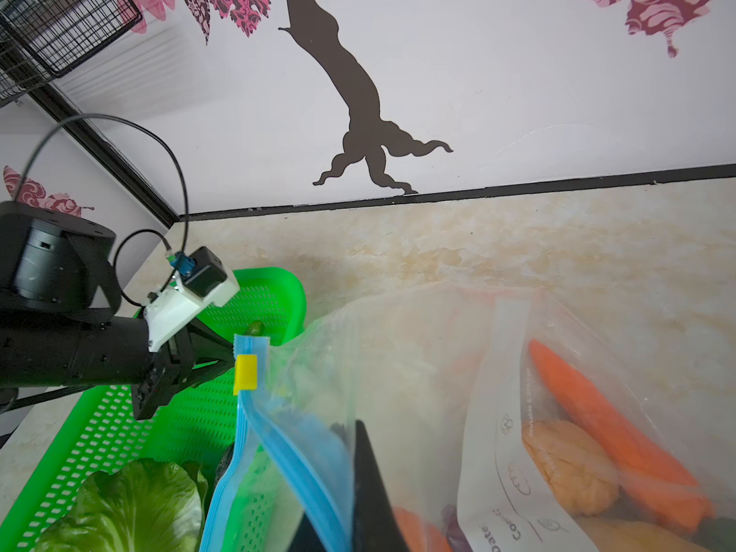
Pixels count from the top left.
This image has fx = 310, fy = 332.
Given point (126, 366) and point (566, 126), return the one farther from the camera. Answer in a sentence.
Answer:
Seen from the camera, of point (126, 366) and point (566, 126) the further one is point (566, 126).
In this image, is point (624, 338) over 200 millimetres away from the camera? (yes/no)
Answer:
yes
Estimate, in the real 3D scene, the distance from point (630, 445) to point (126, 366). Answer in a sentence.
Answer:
Point (126, 366) lies at a distance from point (630, 445) of about 382 millimetres.
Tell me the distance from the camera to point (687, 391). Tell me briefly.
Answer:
Looking through the camera, point (687, 391) is about 264 millimetres away.
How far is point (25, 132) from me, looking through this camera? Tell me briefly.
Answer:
The z-distance from the camera to point (25, 132) is 523 millimetres.
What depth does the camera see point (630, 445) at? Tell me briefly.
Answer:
The camera sees point (630, 445) at a depth of 234 millimetres.
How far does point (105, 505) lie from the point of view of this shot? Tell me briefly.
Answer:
Point (105, 505) is at a depth of 260 millimetres.
